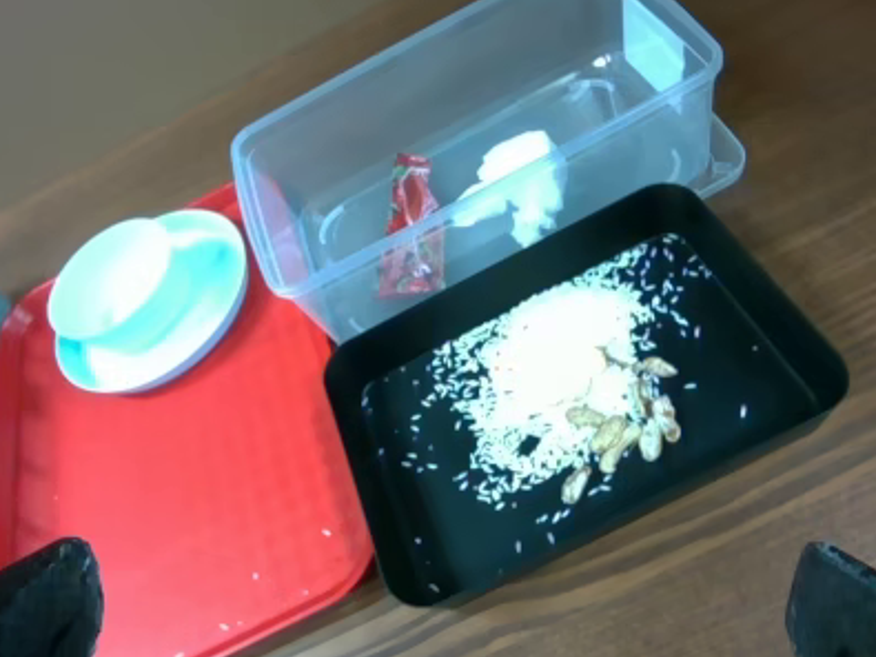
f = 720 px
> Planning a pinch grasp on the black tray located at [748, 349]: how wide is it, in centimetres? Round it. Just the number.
18
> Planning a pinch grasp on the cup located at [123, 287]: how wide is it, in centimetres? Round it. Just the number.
11
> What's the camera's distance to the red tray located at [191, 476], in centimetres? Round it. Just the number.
51
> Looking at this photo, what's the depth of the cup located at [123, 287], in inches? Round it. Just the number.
22
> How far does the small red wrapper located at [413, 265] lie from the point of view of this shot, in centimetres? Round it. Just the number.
46
